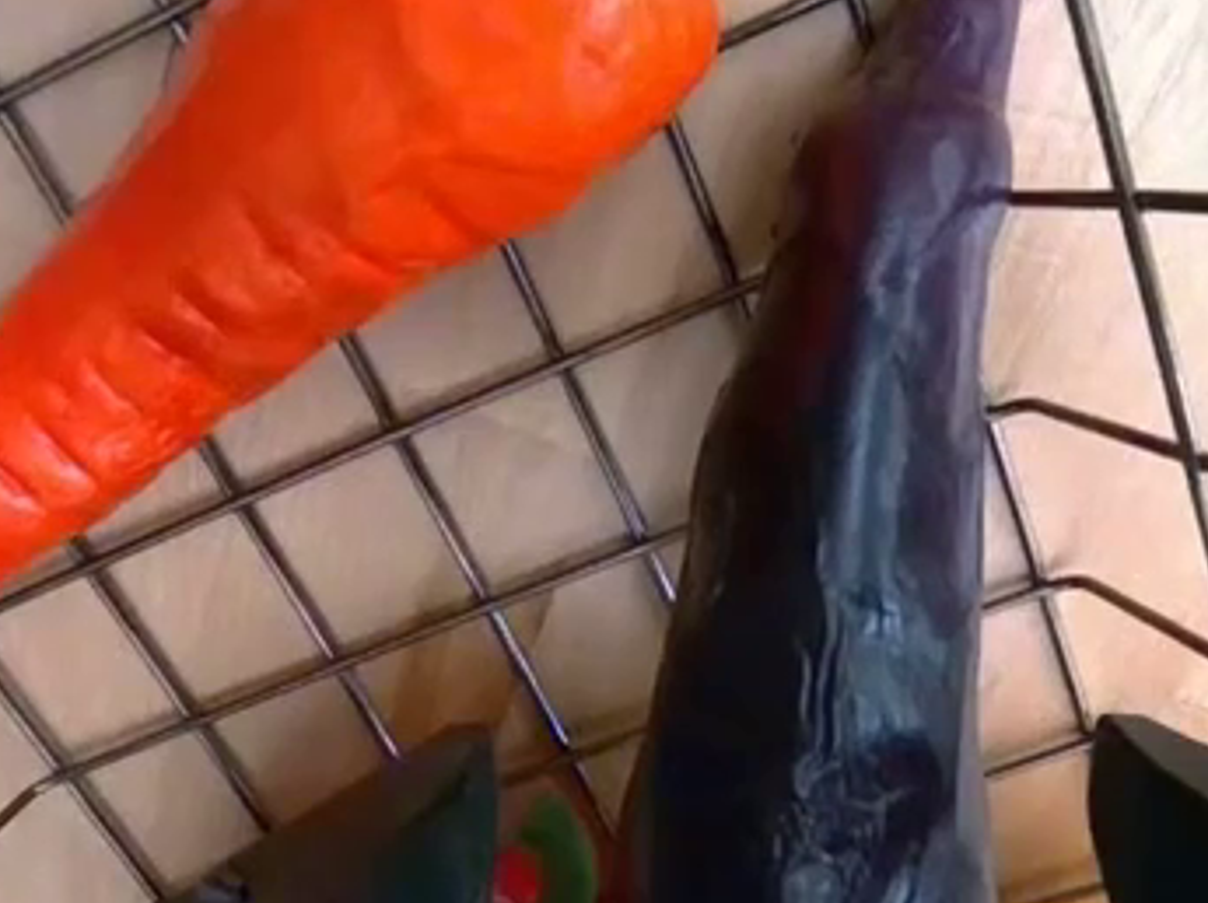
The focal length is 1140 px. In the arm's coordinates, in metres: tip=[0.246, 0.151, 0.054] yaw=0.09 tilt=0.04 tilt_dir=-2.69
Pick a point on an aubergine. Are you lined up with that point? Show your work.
Aubergine: at (835, 659)
Where the gripper would land: (786, 771)
Offset right in the picture ≈ 0.005 m
Offset up in the picture ≈ 0.009 m
Picture right, in the arm's axes = (cos(yaw), sin(yaw)) = (cos(0.09), sin(0.09)) = (0.996, 0.090)
Picture up, in the arm's axes = (-sin(yaw), cos(yaw)) = (-0.090, 0.996)
Move = offset right · picture right + offset up · picture up = 0.005 · (0.996, 0.090) + 0.009 · (-0.090, 0.996) = (0.004, 0.009) m
New position = tip + move = (0.246, 0.151) + (0.004, 0.009) = (0.250, 0.160) m
Distance to move = √(0.004² + 0.009²) = 0.010 m
Lined up (within 0.02 m)? 0.010 < 0.02, so yes
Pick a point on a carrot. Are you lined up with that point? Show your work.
Carrot: at (288, 218)
Where the gripper would land: (786, 771)
Offset right in the picture ≈ -0.050 m
Offset up in the picture ≈ 0.050 m
Picture right, in the arm's axes = (cos(yaw), sin(yaw)) = (cos(0.09), sin(0.09)) = (0.996, 0.090)
Picture up, in the arm's axes = (-sin(yaw), cos(yaw)) = (-0.090, 0.996)
Move = offset right · picture right + offset up · picture up = -0.050 · (0.996, 0.090) + 0.050 · (-0.090, 0.996) = (-0.054, 0.045) m
New position = tip + move = (0.246, 0.151) + (-0.054, 0.045) = (0.192, 0.196) m
Distance to move = √((-0.054)² + 0.045²) = 0.070 m
Lined up (within 0.02 m)? 0.070 ≥ 0.02, so no
